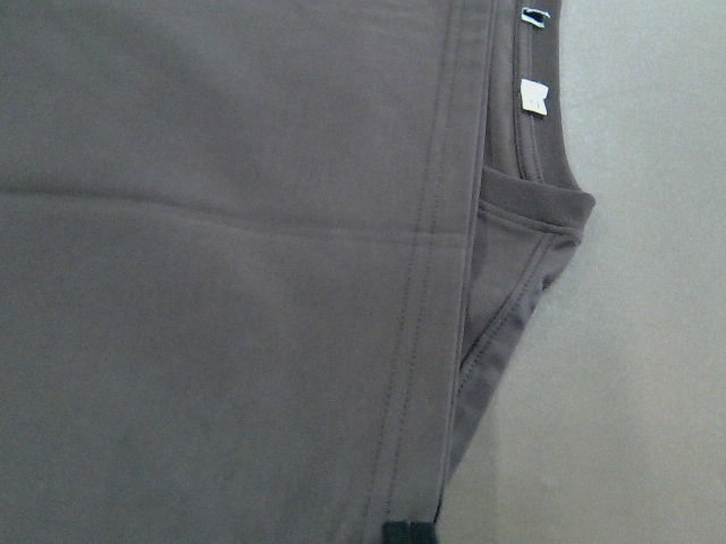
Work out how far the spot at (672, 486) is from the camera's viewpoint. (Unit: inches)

7.3

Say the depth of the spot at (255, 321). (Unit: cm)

19.5

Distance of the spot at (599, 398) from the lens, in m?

0.197

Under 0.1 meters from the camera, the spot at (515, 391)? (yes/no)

no

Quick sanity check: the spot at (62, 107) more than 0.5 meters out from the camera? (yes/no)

no

